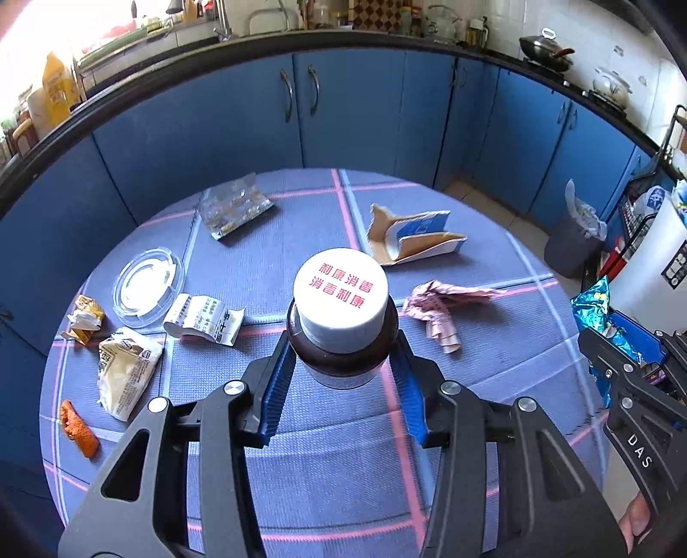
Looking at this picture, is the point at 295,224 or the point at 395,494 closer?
the point at 395,494

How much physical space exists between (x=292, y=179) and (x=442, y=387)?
287 mm

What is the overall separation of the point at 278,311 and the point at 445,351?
0.12 metres

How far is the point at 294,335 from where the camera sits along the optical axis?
0.316ft

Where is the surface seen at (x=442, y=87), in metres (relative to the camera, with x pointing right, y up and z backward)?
(0.367, 0.687, -0.736)

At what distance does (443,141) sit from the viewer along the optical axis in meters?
0.97

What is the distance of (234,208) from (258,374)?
0.22 m

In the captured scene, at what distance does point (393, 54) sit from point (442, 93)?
36.0 centimetres

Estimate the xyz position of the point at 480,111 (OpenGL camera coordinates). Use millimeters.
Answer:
(701, 835, -1022)

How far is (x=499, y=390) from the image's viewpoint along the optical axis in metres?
0.15

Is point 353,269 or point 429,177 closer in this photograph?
point 353,269

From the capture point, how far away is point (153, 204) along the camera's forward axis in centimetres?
35.7

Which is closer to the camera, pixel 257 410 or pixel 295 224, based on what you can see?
pixel 257 410

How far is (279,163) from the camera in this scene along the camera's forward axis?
1.672 ft

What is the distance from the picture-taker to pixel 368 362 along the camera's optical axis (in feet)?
0.30

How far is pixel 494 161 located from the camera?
1143mm

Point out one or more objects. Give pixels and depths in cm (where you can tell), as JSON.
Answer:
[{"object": "brown bottle", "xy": [344, 344], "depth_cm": 8.2}, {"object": "torn carton", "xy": [413, 240], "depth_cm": 20.9}, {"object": "table", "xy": [300, 472], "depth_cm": 12.6}, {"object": "clear blister pack", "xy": [231, 210]}]

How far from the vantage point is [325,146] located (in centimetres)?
57.0
